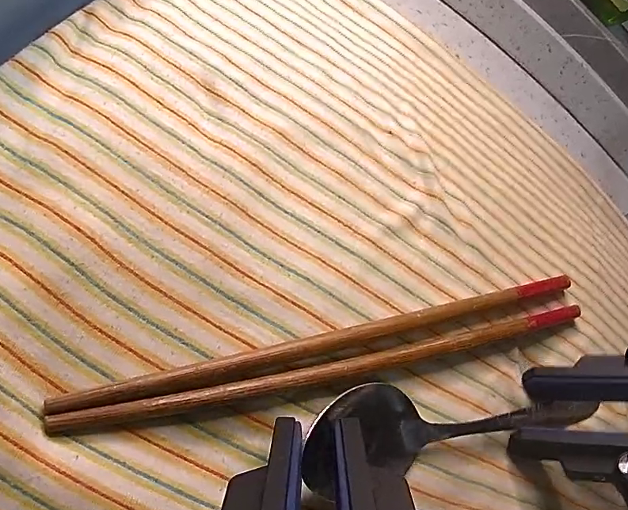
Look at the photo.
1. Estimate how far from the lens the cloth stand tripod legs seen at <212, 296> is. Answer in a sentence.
I can't see the cloth stand tripod legs here.
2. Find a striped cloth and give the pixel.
<88, 253>
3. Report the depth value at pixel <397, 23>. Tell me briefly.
24.1 centimeters.
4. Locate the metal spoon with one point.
<382, 421>
